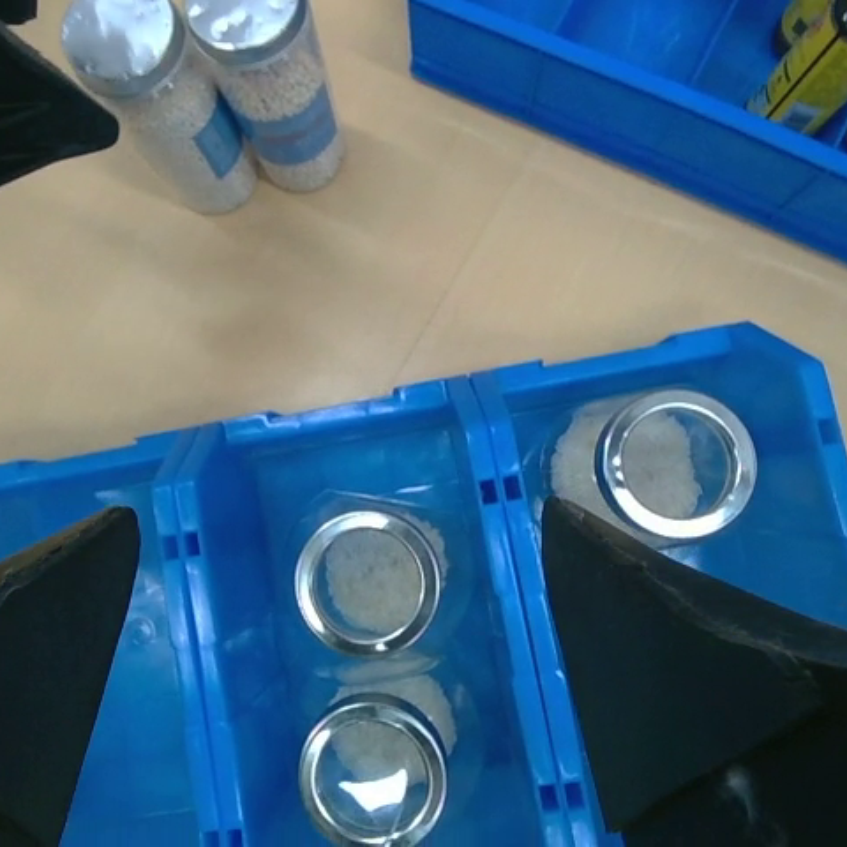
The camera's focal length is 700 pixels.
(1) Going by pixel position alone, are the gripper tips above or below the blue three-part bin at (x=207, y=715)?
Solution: above
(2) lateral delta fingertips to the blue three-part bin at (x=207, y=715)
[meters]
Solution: 0.065 metres to the left
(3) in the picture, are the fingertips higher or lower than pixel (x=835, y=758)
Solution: higher
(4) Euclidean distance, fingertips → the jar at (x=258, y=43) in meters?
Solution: 0.261 metres
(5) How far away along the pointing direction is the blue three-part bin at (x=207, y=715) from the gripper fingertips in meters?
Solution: 0.023 metres
